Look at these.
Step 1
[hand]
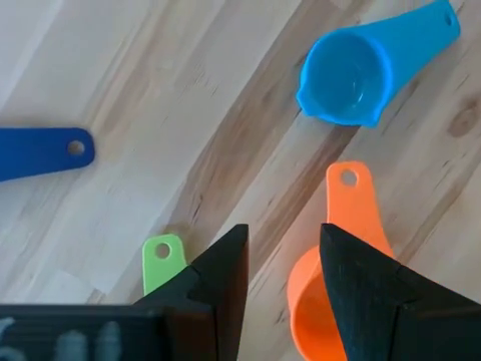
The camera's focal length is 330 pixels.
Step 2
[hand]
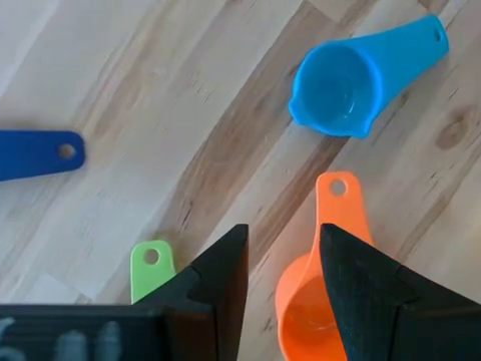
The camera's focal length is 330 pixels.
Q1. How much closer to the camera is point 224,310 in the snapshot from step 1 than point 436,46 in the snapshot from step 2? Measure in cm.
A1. 16.2 cm

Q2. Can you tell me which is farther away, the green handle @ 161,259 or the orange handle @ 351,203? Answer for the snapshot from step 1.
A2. the green handle

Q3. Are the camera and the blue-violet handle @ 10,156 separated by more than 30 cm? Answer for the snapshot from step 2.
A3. no

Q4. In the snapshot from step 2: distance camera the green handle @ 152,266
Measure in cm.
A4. around 23.1 cm

